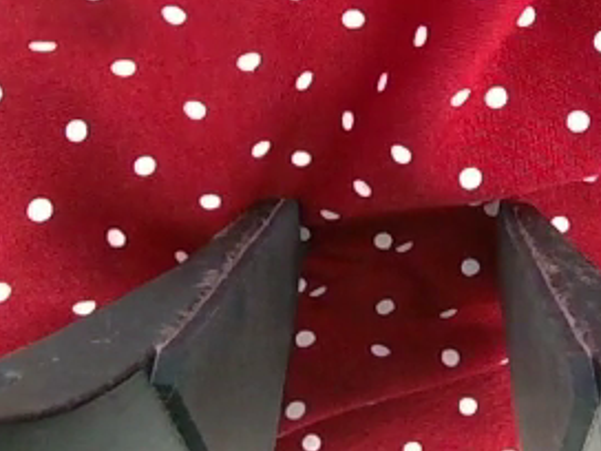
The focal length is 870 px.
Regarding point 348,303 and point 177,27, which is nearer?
point 177,27

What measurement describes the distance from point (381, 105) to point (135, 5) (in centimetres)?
4.2

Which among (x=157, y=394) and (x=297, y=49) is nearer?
(x=157, y=394)

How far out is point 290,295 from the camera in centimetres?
15.2

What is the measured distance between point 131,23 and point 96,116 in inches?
0.65

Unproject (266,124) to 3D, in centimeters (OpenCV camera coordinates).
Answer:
(-0.6, -1.7, 14.6)

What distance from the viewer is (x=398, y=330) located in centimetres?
16.0

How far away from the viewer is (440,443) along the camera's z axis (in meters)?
0.165

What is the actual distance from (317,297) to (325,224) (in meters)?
0.014

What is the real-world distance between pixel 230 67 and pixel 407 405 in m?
0.071

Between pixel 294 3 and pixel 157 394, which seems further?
pixel 294 3

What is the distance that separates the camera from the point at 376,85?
14.2 cm

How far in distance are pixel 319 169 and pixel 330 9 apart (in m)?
0.028

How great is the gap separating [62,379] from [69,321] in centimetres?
1.6

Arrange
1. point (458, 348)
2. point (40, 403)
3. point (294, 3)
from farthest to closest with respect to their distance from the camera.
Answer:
point (458, 348), point (294, 3), point (40, 403)

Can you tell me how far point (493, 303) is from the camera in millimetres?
158

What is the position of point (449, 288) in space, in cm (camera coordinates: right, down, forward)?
(2.7, 1.2, 15.9)

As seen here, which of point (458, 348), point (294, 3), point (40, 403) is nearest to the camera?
point (40, 403)

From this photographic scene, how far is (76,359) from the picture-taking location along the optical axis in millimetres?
89

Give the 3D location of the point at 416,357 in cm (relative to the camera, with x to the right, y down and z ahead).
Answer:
(2.1, 2.4, 16.0)

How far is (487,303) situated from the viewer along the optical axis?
0.518ft

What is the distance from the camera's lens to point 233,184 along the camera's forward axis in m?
0.150

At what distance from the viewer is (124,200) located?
150 mm
